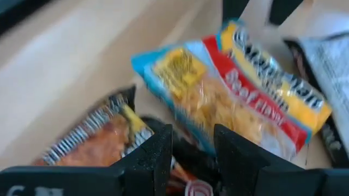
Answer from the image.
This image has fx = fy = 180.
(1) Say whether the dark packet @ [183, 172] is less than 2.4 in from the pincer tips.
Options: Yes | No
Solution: Yes
